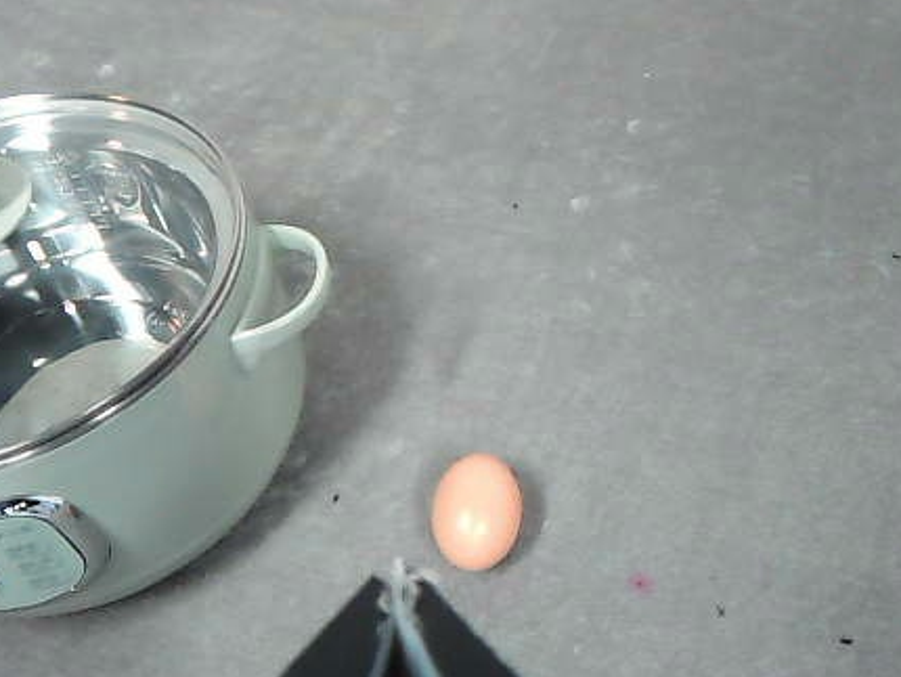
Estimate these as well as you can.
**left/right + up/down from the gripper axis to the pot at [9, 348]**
21.5 cm left; 8.1 cm down.

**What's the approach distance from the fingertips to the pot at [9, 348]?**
37.9 cm.

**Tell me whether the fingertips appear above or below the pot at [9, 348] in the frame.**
Below.

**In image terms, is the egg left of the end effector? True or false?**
False.

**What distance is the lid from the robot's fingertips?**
43.6 cm.

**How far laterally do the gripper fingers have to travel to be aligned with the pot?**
21.5 cm left.

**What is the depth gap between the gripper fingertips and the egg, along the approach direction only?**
27.6 cm.

